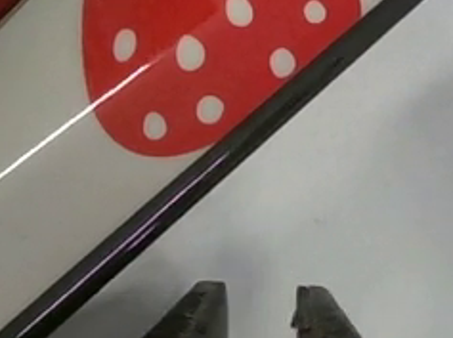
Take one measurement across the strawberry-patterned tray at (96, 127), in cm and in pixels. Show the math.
Physical size ≈ 4.9 cm
Opposite edges: (6, 17), (173, 221)
Size in the image = √((173 - 6)² + (221 - 17)²) = 264 px
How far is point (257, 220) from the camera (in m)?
0.171
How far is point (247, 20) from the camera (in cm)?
16.1
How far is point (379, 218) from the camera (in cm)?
19.8
